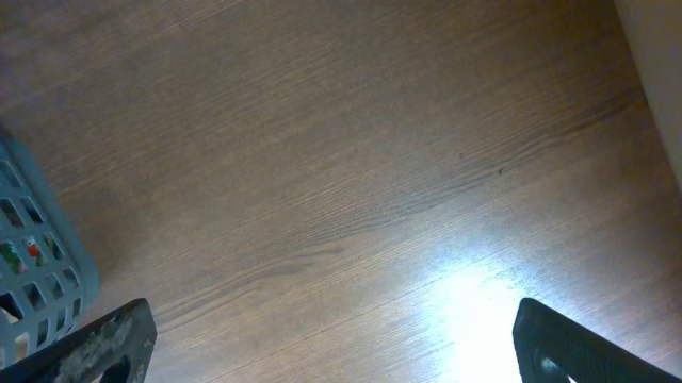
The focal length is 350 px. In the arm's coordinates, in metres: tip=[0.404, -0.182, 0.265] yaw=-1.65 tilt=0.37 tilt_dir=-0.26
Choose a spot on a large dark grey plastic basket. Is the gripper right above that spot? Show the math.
Large dark grey plastic basket: pixel (50, 317)
Spot straight below the gripper: (320, 207)
Error right in the image ≈ -0.213 m
Error up in the image ≈ -0.078 m
Image right, in the arm's axes = (cos(yaw), sin(yaw)) = (cos(-1.65), sin(-1.65)) = (-0.079, -0.997)
Image up, in the arm's axes = (-sin(yaw), cos(yaw)) = (0.997, -0.079)
Move = error right × image right + error up × image up = -0.213 × (-0.079, -0.997) + (-0.078) × (0.997, -0.079) = (-0.061, 0.219) m
Target = tip + move = (0.404, -0.182) + (-0.061, 0.219) = (0.343, 0.037) m
Length of the move = √((-0.061)² + 0.219²) = 0.227 m
Lined up (within 0.02 m)? 0.227 ≥ 0.02, so no
